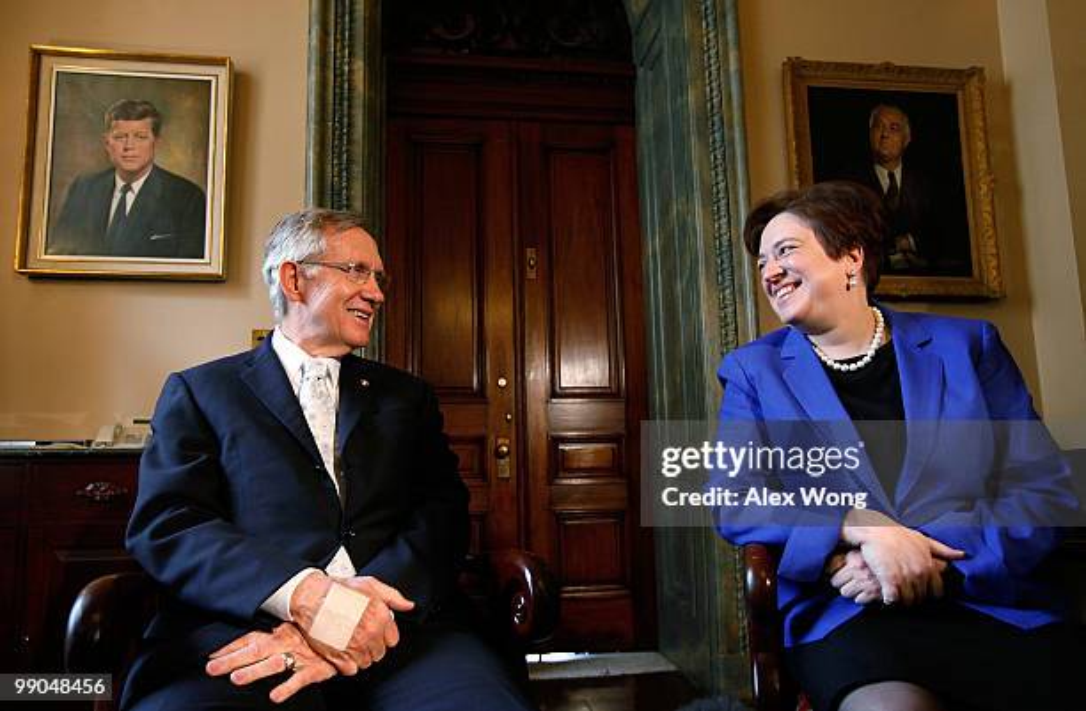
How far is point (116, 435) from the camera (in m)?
2.564
